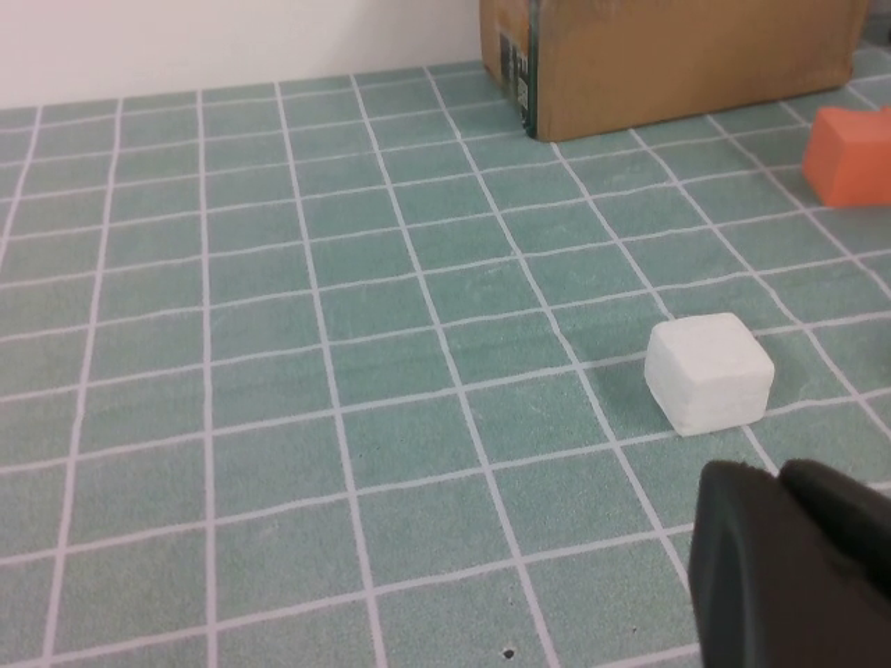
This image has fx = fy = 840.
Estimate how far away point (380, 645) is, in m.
0.263
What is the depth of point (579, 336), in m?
0.367
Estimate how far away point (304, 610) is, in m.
0.274
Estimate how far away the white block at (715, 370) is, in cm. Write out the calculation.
True size ~ 4.6 cm
Edges: (647, 385), (770, 359)
Size in pixels = sqrt((770 - 647)**2 + (385 - 359)**2) = 126 px
Distance = focal length * true size / size in pixels = 840 * 4.6 / 126 = 30.7 cm
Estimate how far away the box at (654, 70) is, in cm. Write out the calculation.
True size ~ 21.9 cm
Edges: (487, 70), (852, 70)
Size in pixels = 852 - 487 = 365 px
Distance = focal length * true size / size in pixels = 840 * 21.9 / 365 = 50.4 cm
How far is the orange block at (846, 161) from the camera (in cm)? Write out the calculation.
True size ~ 4.7 cm
Edges: (846, 110), (846, 206)
Size in pixels = 206 - 110 = 96 px
Distance = focal length * true size / size in pixels = 840 * 4.7 / 96 = 41.1 cm
